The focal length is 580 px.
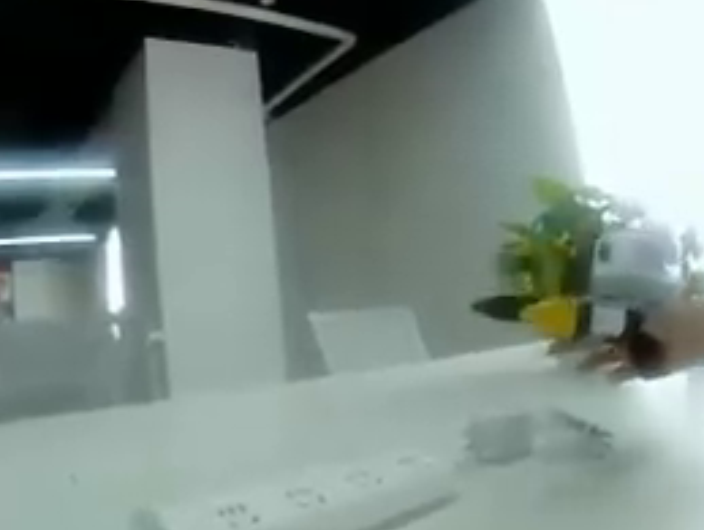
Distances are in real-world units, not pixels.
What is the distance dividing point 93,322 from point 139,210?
183.7 centimetres

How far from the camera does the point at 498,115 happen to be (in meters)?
2.73

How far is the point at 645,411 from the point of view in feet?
1.89

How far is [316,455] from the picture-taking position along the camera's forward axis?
1.790 ft

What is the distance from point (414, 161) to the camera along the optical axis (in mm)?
3224

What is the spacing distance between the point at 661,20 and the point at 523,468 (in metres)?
2.29

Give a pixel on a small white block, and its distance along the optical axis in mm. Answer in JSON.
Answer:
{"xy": [504, 433], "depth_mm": 461}

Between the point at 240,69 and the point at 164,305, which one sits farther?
the point at 240,69

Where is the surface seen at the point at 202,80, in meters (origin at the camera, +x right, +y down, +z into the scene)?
(-0.791, -1.041, 3.002)

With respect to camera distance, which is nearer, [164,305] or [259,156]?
[164,305]

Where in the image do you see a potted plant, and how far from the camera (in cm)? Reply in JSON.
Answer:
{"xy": [561, 232], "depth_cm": 98.5}

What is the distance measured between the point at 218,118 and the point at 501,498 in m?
2.96

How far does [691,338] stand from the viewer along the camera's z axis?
1.442 feet

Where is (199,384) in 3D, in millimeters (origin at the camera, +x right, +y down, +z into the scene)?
(-763, 600, 2782)

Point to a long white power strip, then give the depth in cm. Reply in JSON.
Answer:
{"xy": [300, 517], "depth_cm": 29.6}

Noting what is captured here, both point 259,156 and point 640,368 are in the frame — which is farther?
point 259,156

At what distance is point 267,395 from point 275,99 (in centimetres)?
329.9

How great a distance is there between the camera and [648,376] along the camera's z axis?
482mm

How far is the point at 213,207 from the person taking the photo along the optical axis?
2.95 meters

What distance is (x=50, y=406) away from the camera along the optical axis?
109.1 centimetres
